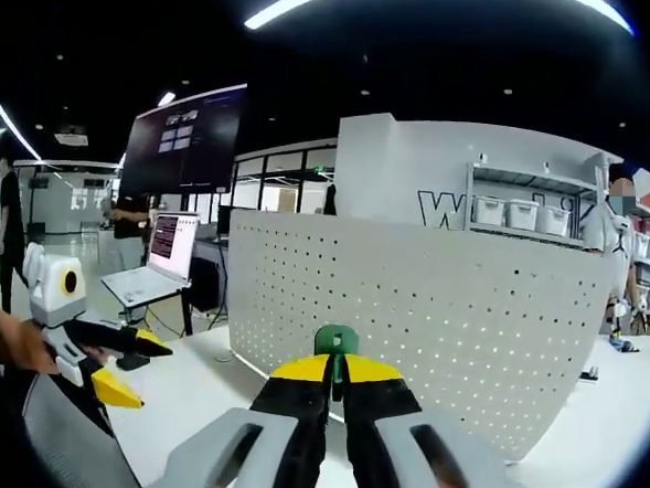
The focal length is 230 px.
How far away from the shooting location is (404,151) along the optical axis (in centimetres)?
266.1

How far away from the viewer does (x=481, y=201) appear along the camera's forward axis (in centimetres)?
169.0

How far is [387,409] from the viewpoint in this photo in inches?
2.28

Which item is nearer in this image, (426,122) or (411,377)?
(411,377)

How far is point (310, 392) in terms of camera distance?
6.9 cm

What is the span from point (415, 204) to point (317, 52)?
2.04 m

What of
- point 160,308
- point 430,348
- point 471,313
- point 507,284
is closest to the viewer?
point 507,284

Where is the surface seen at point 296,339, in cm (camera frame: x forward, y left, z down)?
(40.3, 5.3, 17.6)

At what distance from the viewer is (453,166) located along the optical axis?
2343mm

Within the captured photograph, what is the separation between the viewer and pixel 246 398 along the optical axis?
383mm

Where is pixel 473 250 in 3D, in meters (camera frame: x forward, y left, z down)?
(0.239, -0.178, 0.007)

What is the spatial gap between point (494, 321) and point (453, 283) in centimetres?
7.8

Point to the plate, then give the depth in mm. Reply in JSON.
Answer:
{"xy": [439, 317], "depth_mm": 263}

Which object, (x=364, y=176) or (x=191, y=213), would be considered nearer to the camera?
(x=191, y=213)

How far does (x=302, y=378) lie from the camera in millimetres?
80

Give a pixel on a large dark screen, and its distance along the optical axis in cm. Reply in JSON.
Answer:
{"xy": [185, 140], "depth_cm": 60.5}

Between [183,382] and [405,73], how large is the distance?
2728 mm

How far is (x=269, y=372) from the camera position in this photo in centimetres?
45.6

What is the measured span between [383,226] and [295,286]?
0.611 feet

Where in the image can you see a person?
(621, 252)

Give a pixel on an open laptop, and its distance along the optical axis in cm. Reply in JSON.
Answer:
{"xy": [164, 256], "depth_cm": 74.1}
